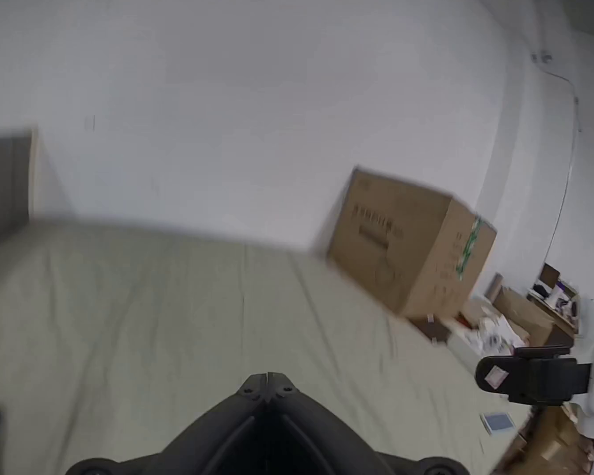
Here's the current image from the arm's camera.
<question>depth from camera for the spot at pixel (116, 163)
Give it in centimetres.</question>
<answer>About 83.0 centimetres from the camera.</answer>
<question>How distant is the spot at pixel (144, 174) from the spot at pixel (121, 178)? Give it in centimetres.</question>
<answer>Just about 10.1 centimetres.</answer>
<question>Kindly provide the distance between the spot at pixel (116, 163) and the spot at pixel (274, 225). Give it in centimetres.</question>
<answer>Just about 77.3 centimetres.</answer>
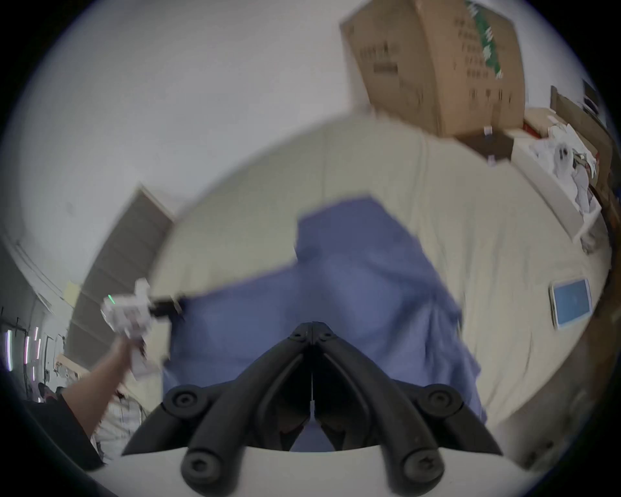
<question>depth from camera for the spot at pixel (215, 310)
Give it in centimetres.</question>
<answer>About 38.5 centimetres from the camera.</answer>
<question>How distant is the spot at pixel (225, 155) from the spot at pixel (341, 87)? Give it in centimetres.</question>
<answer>Just about 74.3 centimetres.</answer>
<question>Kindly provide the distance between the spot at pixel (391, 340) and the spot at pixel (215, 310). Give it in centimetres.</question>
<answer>Just about 37.7 centimetres.</answer>
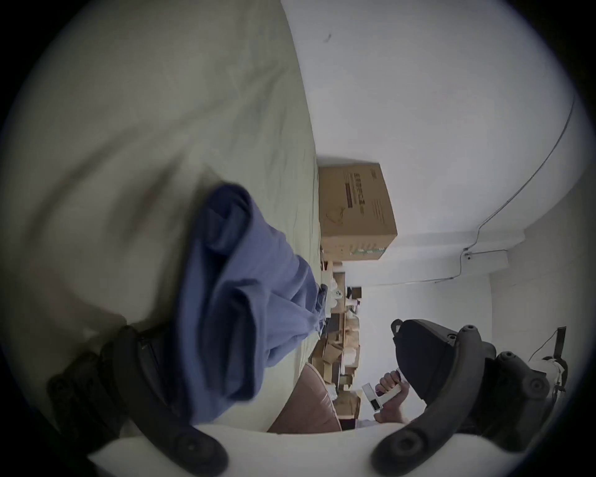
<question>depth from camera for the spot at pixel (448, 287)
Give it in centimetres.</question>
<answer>About 269.5 centimetres from the camera.</answer>
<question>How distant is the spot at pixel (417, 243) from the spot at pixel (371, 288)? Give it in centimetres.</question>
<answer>Just about 116.0 centimetres.</answer>
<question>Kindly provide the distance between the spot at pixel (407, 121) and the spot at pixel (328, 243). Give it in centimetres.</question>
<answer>Just about 97.0 centimetres.</answer>
